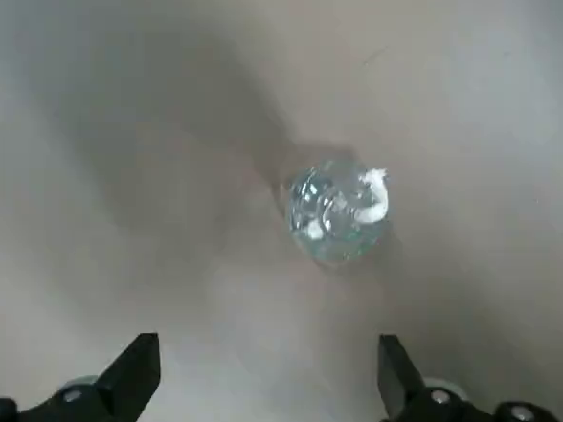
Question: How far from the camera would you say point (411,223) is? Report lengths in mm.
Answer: Point (411,223) lies at roughly 347 millimetres from the camera.

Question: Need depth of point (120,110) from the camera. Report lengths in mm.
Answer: From the lens, point (120,110) is about 279 millimetres away.

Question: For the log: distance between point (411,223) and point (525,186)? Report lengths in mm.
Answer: The actual distance between point (411,223) and point (525,186) is close to 137 millimetres.

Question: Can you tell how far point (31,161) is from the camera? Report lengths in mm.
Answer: The distance from the camera to point (31,161) is 269 millimetres.

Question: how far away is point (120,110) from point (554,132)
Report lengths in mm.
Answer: Measured in 3D, the distance from point (554,132) to point (120,110) is 414 millimetres.

